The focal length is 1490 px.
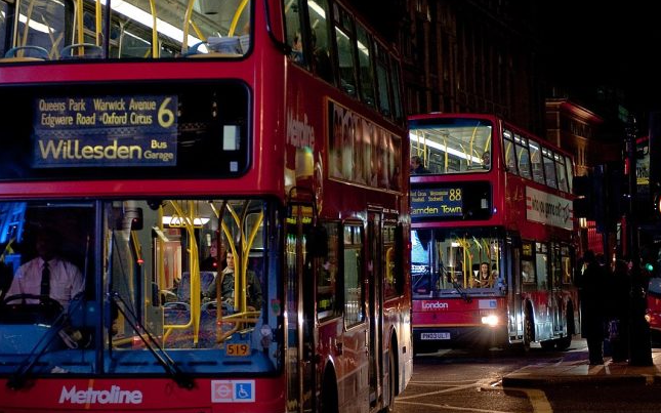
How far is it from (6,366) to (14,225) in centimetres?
92

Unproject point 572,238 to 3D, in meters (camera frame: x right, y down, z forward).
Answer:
(5.70, 0.75, 35.39)

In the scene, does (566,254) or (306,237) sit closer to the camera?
(306,237)

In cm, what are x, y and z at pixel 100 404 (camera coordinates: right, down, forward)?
(-149, 128, 963)

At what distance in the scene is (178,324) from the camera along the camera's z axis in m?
10.1

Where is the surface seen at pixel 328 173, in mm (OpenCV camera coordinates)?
(-16, -257, 11711)

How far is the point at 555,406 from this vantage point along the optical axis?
58.9 feet

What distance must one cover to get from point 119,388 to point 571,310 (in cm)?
2619

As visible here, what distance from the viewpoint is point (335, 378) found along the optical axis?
11.9 meters

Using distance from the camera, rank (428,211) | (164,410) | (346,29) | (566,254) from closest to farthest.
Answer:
1. (164,410)
2. (346,29)
3. (428,211)
4. (566,254)

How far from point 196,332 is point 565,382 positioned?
11.7 meters

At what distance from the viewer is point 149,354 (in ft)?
32.1

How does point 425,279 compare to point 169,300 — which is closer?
point 169,300

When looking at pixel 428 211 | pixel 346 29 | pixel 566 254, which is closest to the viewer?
pixel 346 29

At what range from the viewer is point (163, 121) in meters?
9.79

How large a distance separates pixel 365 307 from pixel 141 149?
4.41 meters

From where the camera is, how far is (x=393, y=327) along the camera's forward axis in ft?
51.6

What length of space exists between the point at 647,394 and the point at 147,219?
11013 millimetres

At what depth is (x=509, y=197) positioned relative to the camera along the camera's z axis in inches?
1098

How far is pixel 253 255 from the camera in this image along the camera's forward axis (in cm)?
988

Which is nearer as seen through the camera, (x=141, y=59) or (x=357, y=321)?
(x=141, y=59)

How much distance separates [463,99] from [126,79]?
65.9 metres

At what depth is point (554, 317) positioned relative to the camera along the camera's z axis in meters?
32.4
